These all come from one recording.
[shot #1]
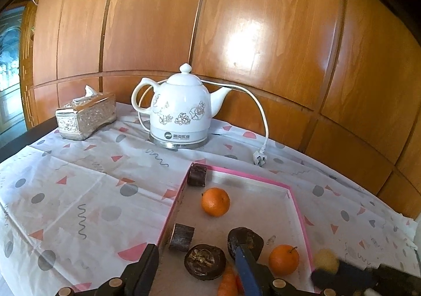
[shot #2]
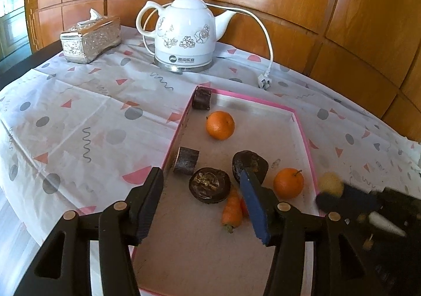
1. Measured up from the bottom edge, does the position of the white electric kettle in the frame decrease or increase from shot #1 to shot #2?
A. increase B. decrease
A
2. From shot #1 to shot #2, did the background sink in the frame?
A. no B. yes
A
